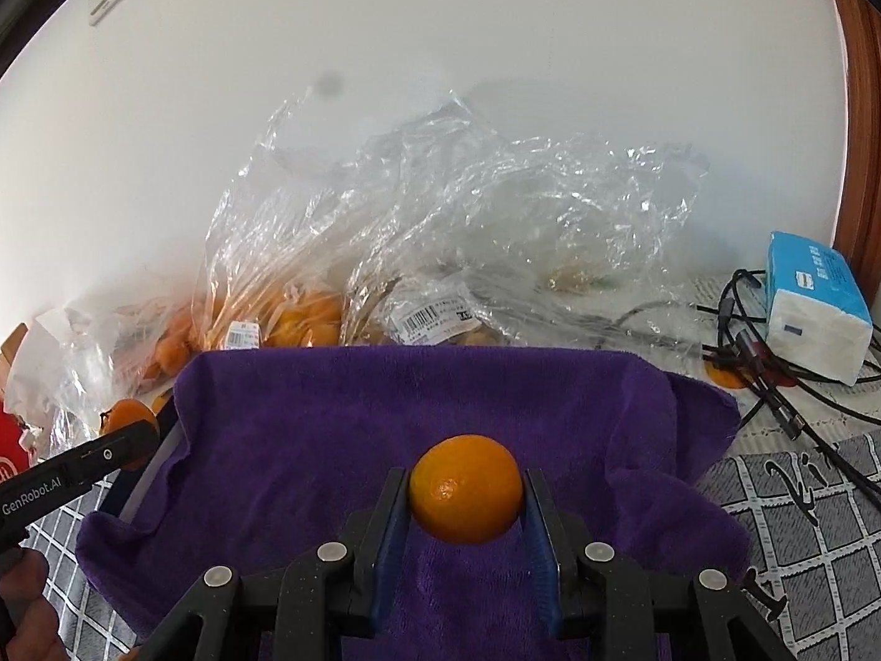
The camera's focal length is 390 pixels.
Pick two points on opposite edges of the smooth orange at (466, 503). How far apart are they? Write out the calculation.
Actual size ≈ 3.2 cm
Endpoints: (466, 434), (466, 544)
Size in the image = 544 - 434 = 110 px
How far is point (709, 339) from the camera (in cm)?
24.7
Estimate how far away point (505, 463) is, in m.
0.109
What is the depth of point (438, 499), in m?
0.101
